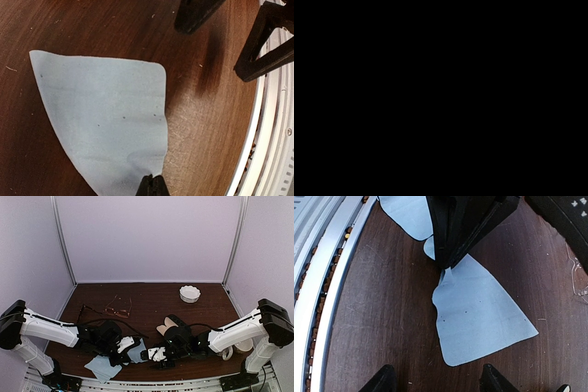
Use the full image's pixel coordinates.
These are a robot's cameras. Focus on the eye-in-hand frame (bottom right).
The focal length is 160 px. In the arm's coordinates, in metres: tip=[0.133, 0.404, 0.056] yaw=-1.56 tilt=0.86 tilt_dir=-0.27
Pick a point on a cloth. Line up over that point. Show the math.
Cloth: at (481, 311)
Spot straight below the gripper: (423, 366)
Error right in the picture ≈ 0.061 m
Error up in the picture ≈ 0.053 m
Picture right, in the arm's axes = (cos(yaw), sin(yaw)) = (cos(-1.56), sin(-1.56)) = (0.011, -1.000)
Picture up, in the arm's axes = (-sin(yaw), cos(yaw)) = (1.000, 0.011)
Move = error right * picture right + error up * picture up = 0.061 * (0.011, -1.000) + 0.053 * (1.000, 0.011) = (0.054, -0.060) m
New position = tip + move = (0.133, 0.404) + (0.054, -0.060) = (0.187, 0.344) m
Length of the move = sqrt(0.054^2 + (-0.060)^2) = 0.081 m
Lined up before moving (within 0.02 m)? 0.081 >= 0.02, so no
